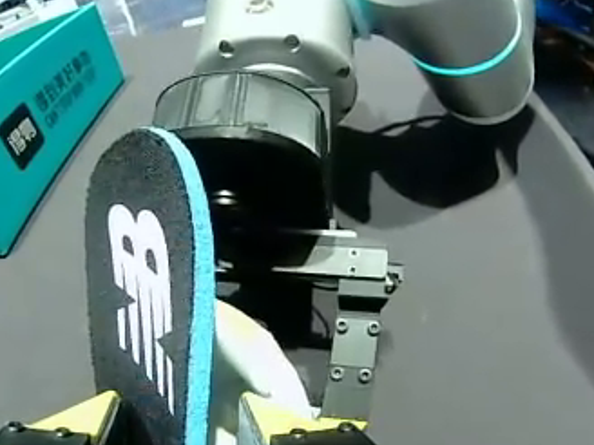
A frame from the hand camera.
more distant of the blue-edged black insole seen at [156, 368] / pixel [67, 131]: pixel [67, 131]
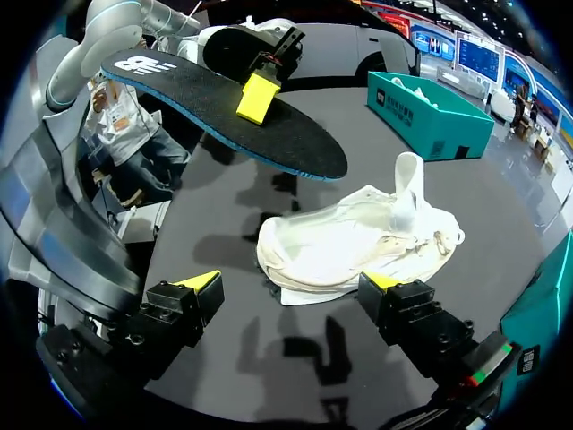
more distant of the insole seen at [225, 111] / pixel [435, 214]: pixel [435, 214]
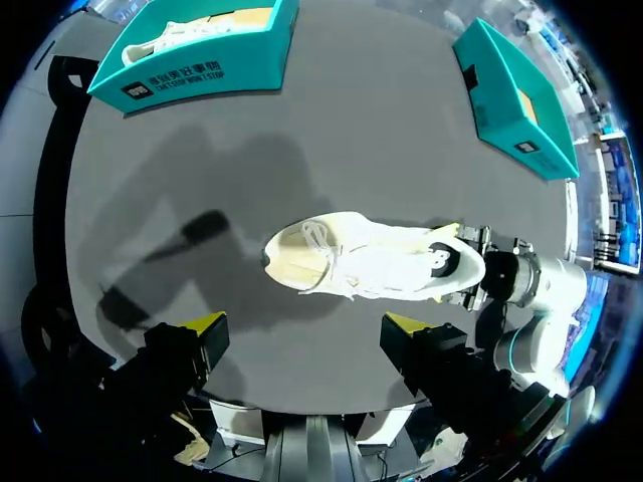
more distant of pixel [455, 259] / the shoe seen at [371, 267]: pixel [455, 259]
